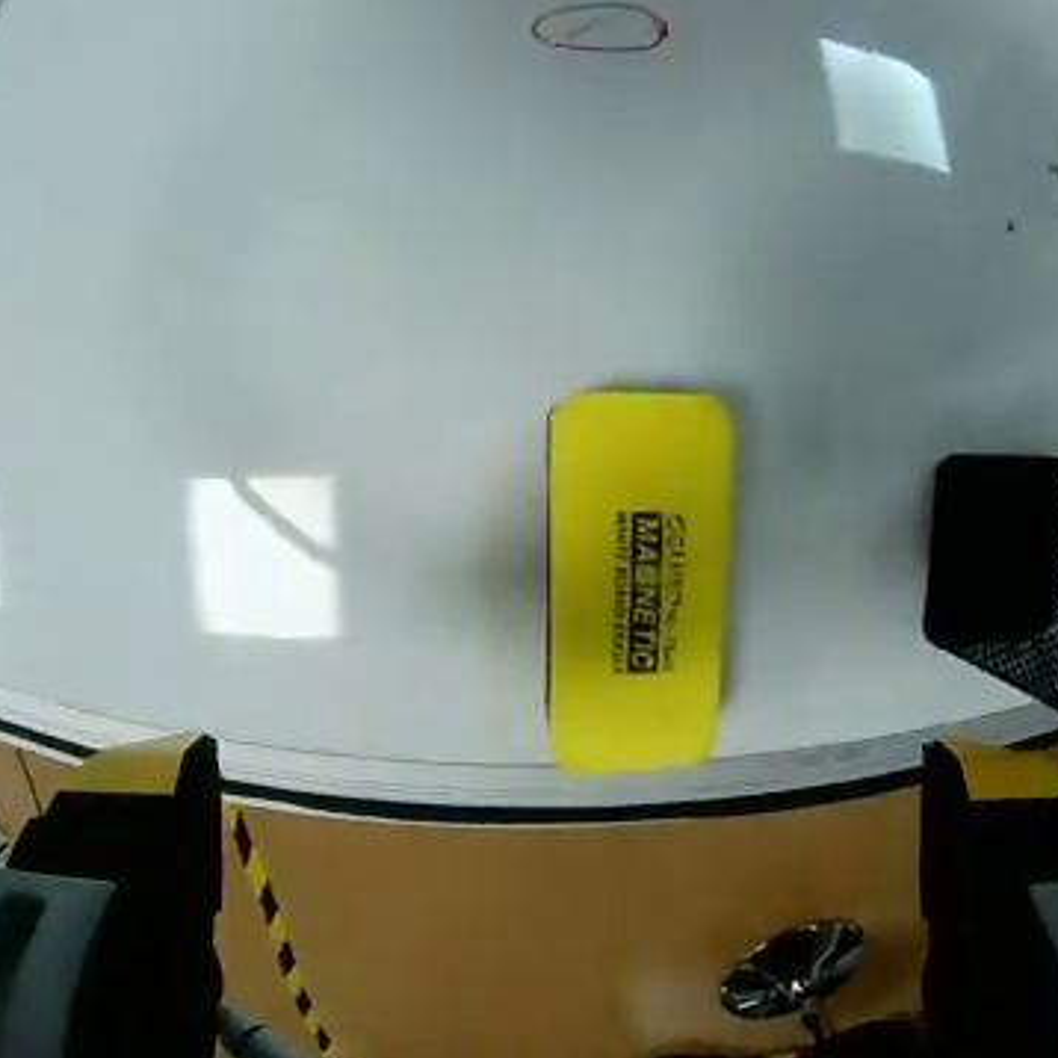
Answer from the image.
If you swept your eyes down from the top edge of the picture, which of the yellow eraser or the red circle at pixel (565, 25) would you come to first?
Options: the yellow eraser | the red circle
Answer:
the red circle
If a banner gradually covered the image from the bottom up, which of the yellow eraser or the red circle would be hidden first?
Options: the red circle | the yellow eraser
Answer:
the yellow eraser
